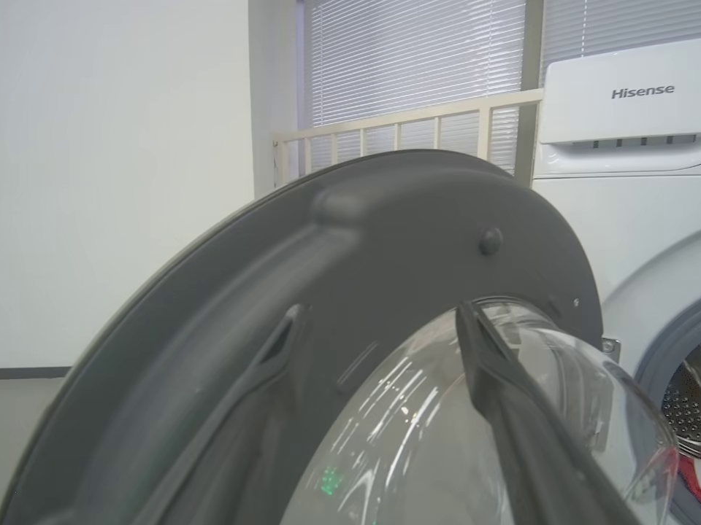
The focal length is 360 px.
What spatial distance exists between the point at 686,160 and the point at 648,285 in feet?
0.43

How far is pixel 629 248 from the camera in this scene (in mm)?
348

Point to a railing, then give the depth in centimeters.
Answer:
[414,115], 132.5 centimeters

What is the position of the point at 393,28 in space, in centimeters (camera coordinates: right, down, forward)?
(18.6, -100.1, 153.6)

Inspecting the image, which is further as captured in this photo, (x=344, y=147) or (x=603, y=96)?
(x=344, y=147)

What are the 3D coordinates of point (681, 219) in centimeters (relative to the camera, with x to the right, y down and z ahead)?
(33.1, -4.4, 31.9)

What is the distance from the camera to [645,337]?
355mm

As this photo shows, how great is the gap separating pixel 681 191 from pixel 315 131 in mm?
1528

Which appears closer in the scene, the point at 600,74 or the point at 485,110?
the point at 600,74

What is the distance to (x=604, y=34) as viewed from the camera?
1.08 m

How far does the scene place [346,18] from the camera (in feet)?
5.50

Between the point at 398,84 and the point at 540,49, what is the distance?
0.57 metres

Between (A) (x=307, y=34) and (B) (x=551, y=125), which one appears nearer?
(B) (x=551, y=125)

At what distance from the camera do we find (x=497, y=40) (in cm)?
128.2

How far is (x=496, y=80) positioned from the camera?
1.29 m

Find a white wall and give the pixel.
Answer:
[77,175]

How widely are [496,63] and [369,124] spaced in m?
0.53

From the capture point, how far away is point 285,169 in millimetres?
1840

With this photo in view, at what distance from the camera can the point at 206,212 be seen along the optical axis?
1557mm
